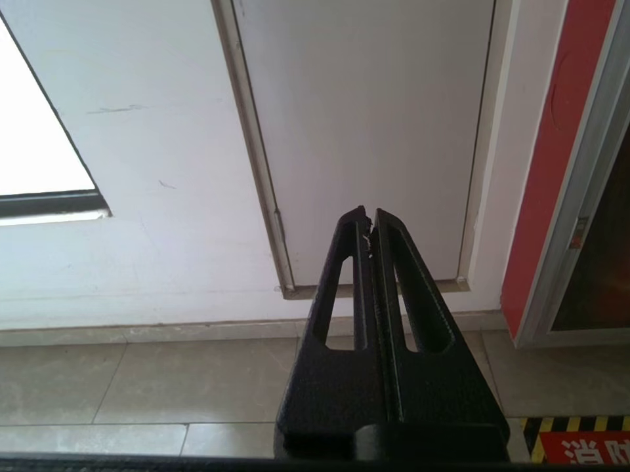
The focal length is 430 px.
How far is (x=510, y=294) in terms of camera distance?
111.1 centimetres

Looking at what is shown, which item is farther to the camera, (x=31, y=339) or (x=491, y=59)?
(x=31, y=339)

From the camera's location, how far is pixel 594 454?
100.2 cm

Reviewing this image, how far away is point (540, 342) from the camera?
1.066 meters

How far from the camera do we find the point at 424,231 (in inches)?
44.33

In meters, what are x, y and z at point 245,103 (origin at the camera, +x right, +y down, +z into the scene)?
(-0.149, -0.286, 0.933)

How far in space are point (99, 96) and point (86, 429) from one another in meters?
0.912

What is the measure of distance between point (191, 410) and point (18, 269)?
652mm

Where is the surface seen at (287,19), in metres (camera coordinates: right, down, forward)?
(-0.053, -0.414, 0.821)

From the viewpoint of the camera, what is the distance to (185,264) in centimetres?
121.4

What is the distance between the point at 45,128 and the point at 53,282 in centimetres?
49.1

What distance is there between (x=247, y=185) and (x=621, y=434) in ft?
3.671

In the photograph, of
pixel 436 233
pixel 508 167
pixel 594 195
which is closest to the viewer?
pixel 594 195

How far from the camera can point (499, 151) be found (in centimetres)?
92.7

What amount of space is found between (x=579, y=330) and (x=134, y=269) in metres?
1.198

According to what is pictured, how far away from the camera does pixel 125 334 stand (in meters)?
1.409

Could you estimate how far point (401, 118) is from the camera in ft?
3.058

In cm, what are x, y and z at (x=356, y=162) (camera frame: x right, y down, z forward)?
(9.9, -17.3, 100.8)

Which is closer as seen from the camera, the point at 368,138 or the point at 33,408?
the point at 368,138

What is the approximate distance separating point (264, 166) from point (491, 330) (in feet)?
2.745

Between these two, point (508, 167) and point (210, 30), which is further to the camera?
point (508, 167)

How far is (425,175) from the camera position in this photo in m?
1.017

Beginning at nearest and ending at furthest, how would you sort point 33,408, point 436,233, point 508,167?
point 508,167
point 436,233
point 33,408
